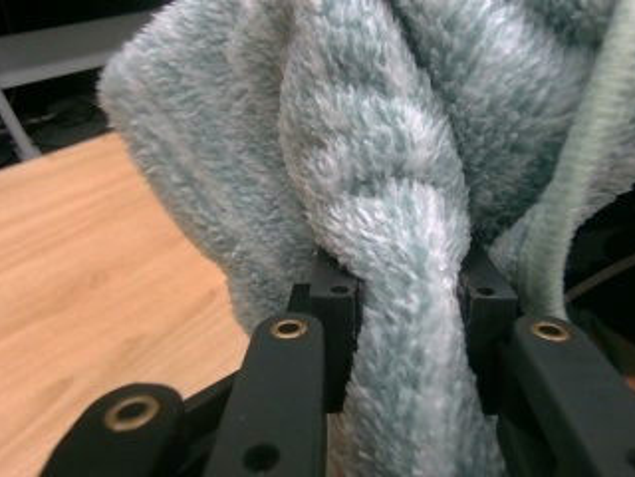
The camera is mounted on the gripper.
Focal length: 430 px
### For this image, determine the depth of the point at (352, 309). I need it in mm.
The depth is 77 millimetres.

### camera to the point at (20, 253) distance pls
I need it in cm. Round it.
The point at (20, 253) sits about 30 centimetres away.

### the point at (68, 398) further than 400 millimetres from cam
no

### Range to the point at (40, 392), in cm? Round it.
It's 22 centimetres away.

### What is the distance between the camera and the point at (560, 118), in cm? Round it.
Roughly 8 centimetres from the viewpoint.

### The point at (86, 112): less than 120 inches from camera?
yes

